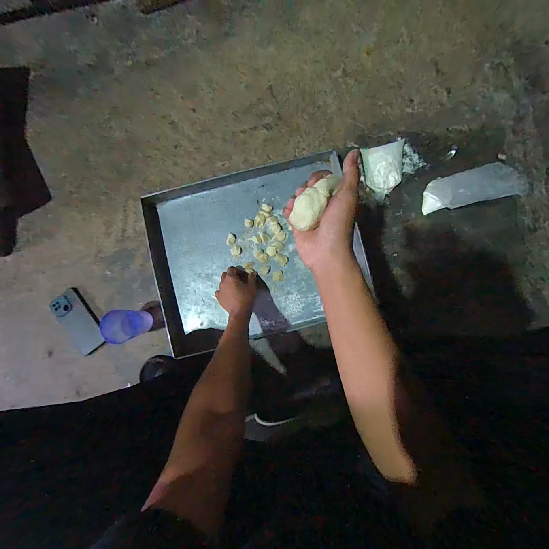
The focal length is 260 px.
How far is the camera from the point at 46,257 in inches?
27.94

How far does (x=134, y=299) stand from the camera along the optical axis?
696 millimetres

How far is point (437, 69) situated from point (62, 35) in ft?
3.576

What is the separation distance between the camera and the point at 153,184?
0.713 m

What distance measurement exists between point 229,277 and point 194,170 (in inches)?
14.02

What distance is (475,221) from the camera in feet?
2.229

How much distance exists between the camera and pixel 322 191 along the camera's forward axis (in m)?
0.294

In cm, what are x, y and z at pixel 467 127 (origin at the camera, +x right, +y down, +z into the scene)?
(55.1, -41.8, 73.7)

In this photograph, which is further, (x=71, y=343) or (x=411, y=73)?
(x=411, y=73)

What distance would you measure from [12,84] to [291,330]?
106.8 cm

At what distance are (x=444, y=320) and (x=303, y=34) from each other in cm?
93.3

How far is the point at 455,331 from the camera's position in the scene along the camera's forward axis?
0.708 meters

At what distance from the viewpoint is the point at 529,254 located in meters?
0.689

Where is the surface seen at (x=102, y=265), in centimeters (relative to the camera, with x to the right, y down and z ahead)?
(-47.3, -2.4, 71.1)

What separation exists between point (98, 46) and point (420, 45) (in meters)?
0.950

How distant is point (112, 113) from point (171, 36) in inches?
11.12

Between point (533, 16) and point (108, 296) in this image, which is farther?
point (533, 16)

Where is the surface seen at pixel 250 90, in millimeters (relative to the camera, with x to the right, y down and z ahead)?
(-70, -536, 755)

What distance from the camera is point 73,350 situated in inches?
27.12

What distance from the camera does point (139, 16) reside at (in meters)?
0.749
